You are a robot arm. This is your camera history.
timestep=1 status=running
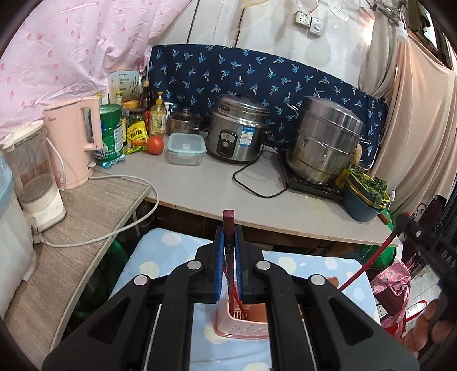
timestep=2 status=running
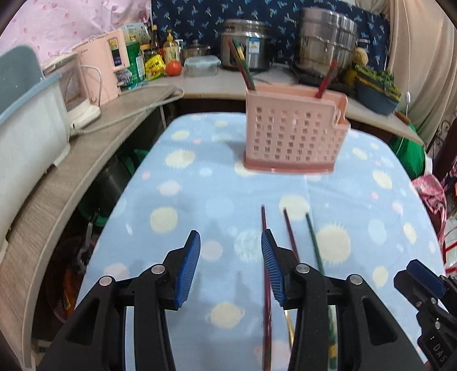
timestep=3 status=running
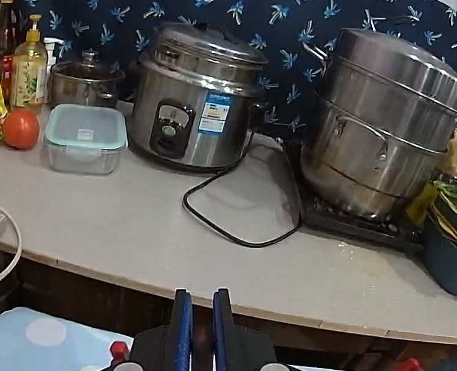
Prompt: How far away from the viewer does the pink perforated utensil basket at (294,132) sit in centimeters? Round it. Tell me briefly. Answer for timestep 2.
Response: Roughly 27cm from the viewpoint.

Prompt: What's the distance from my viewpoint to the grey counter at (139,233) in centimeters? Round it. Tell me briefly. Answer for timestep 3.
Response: I'd say 53cm.

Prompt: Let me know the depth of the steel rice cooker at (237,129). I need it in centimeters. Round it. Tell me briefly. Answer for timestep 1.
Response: 64cm from the camera.

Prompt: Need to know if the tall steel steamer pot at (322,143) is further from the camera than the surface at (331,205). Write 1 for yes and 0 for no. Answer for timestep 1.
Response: 0

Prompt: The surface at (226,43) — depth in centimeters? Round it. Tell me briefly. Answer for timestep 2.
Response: Roughly 63cm from the viewpoint.

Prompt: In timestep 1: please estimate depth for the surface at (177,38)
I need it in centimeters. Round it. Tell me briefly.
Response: Roughly 74cm.

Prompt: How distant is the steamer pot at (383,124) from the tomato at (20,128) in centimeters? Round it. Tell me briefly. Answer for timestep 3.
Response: roughly 64cm

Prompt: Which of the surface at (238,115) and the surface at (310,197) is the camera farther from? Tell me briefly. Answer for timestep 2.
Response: The surface at (238,115) is more distant.

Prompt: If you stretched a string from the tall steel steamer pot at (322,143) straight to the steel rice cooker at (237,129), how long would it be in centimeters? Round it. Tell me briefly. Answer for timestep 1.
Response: 32cm

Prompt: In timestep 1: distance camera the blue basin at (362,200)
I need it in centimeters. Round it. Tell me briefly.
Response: I'd estimate 53cm.

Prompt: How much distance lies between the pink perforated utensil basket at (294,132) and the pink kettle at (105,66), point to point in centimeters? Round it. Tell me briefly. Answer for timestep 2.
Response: Approximately 59cm.

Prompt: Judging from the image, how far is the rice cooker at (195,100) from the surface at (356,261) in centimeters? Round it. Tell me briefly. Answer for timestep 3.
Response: Straight line: 40cm.

